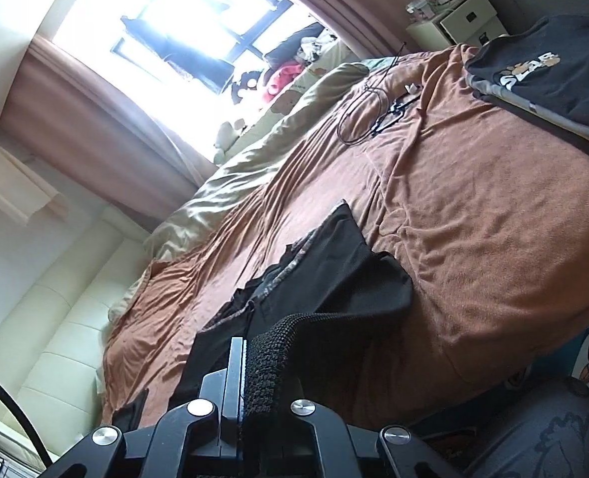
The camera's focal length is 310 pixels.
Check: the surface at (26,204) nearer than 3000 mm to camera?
Yes
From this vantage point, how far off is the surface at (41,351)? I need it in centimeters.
94.8 cm
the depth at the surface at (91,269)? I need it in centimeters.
147.7 cm
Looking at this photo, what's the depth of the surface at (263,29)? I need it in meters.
1.839 m
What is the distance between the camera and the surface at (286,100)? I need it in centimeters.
171.7 cm
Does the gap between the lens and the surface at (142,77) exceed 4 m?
No
